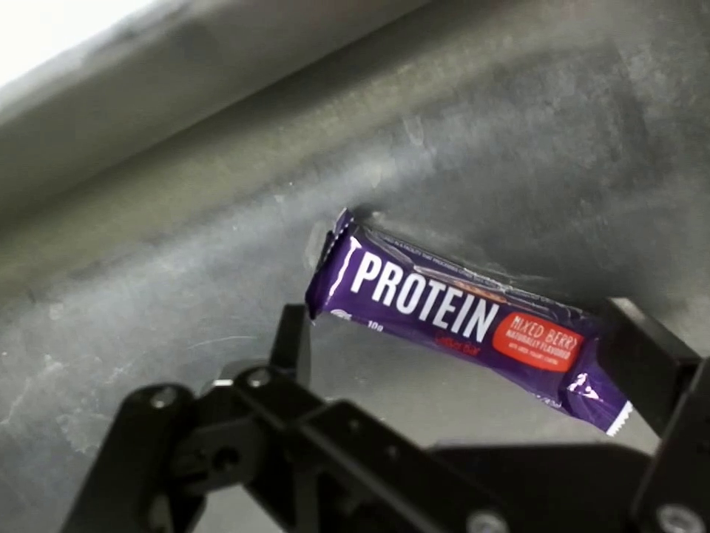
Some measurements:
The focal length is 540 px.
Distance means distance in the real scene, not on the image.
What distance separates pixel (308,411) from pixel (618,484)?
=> Roughly 54 millimeters.
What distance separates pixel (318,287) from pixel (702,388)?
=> 138 millimeters
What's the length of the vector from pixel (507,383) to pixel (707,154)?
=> Approximately 121 millimeters.
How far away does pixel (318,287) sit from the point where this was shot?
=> Roughly 218 millimeters.
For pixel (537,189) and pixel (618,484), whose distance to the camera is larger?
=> Looks like pixel (537,189).
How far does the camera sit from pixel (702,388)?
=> Its depth is about 110 millimeters.
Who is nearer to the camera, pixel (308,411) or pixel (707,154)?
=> The nearer one is pixel (308,411).
